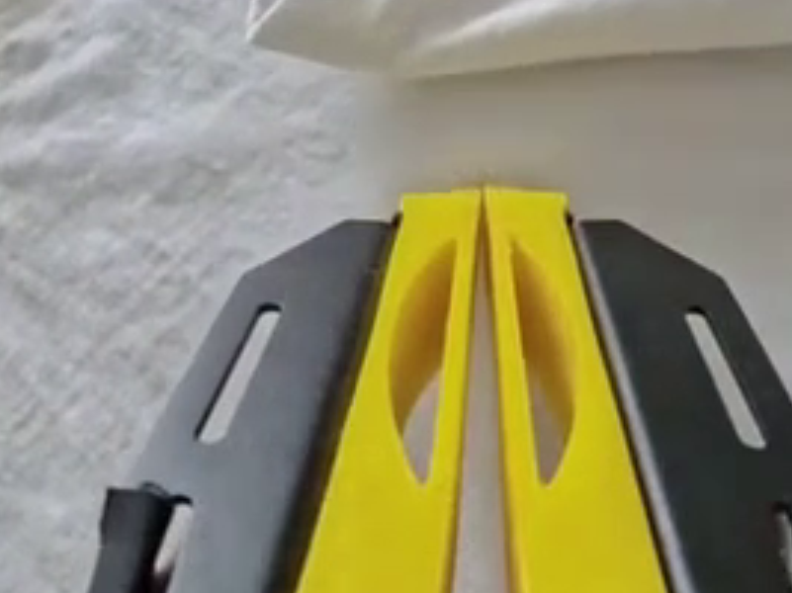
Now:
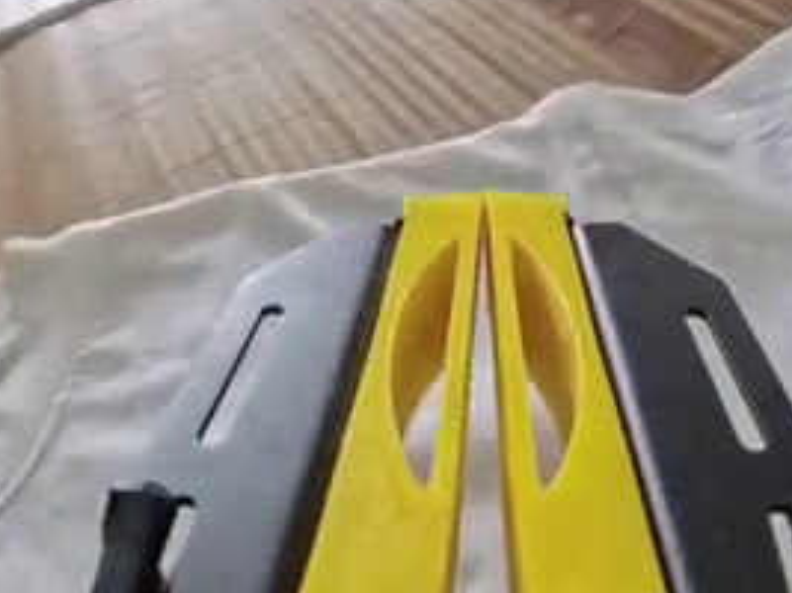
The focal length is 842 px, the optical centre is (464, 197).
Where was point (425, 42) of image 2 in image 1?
out of view
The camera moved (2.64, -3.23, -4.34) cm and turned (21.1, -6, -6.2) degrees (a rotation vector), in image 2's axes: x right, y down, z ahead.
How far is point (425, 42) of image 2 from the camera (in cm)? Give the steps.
In image 1: out of view, so can't triangulate
Depth ≈ 53.8 cm
